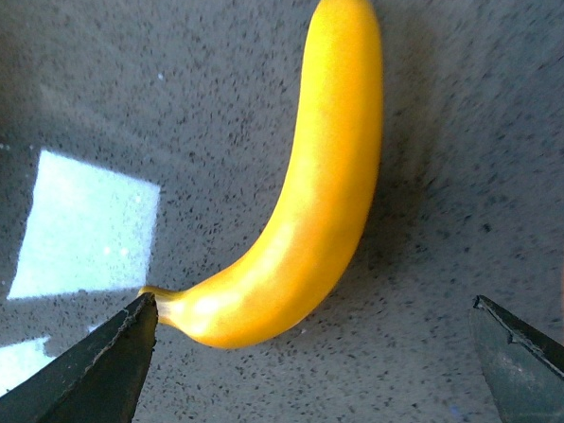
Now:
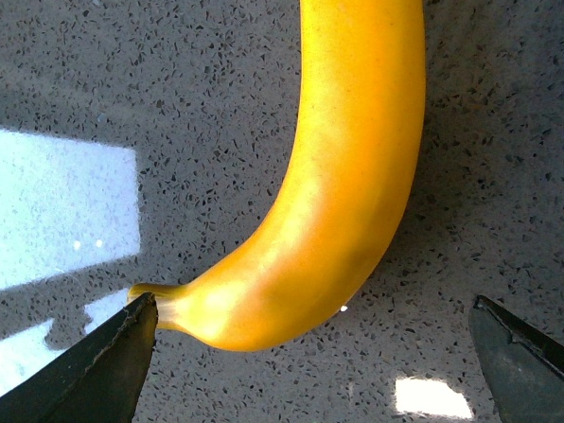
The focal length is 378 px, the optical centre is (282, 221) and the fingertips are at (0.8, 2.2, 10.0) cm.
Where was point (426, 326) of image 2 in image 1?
[364, 354]
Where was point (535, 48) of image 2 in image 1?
[464, 156]
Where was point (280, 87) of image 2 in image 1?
[281, 156]
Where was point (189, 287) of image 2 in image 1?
[187, 292]
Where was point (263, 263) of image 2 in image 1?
[248, 273]
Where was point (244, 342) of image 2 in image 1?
[225, 339]
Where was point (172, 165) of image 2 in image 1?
[192, 200]
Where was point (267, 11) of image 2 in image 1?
[280, 102]
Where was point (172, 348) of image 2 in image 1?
[163, 345]
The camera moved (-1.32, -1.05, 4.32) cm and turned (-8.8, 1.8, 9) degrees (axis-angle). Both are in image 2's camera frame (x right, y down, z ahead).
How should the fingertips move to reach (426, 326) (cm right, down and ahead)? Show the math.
In image 1: (364, 354)
Lens distortion: small
Corrected for the turn = (364, 354) rotated by (8.8, -1.8, -9) degrees = (363, 279)
Disparity in x = 363 - 426 = -63 px
Pixels from centre = 363 - 282 = 81 px
Depth = (focal length * move right - pixels from centre * move ahead) / disparity = (378 * (-1.32) - 81 * 4.32) / (-63) = (-498.96 - 349.92) / (-63) = -848.88 / (-63) = 13.5 cm
Right of the camera = (x - centre x) * depth / focal length = (426 - 282) * 13.5 / 378 = 5.1 cm
Down from the camera = (y - centre y) * depth / focal length = (326 - 221) * 13.5 / 378 = 3.8 cm
Offset = (right, down, depth) - fingertips = (5.1, 3.8, 13.5) - (0.8, 2.2, 10.0) = (4.3, 1.6, 3.5) cm
Would closing now pinch that exact spot? no
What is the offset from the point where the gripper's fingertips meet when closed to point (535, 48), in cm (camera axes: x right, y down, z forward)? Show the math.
In image 1: (464, 156)
Lens distortion: small
Corrected for the turn = (464, 156) rotated by (8.8, -1.8, -9) degrees = (440, 68)
Disparity in x = 440 - 535 = -95 px
Pixels from centre = 440 - 282 = 158 px
Depth = (focal length * move right - pixels from centre * move ahead) / disparity = (378 * (-1.32) - 158 * 4.32) / (-95) = (-498.96 - 682.56) / (-95) = -1181.52 / (-95) = 12.4 cm
Right of the camera = (x - centre x) * depth / focal length = (535 - 282) * 12.4 / 378 = 8.3 cm
Down from the camera = (y - centre y) * depth / focal length = (48 - 221) * 12.4 / 378 = -5.7 cm
Offset = (right, down, depth) - fingertips = (8.3, -5.7, 12.4) - (0.8, 2.2, 10.0) = (7.5, -7.9, 2.4) cm
Would closing now pinch that exact spot? no
